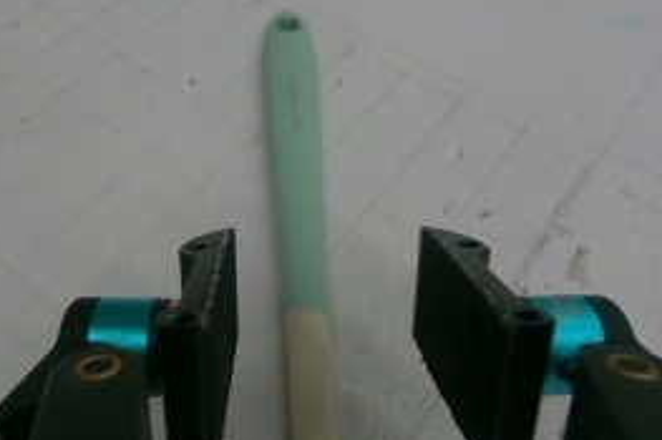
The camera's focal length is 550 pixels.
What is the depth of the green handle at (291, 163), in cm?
15.2
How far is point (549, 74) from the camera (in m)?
0.163
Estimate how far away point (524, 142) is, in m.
0.150
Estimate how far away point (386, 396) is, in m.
0.117
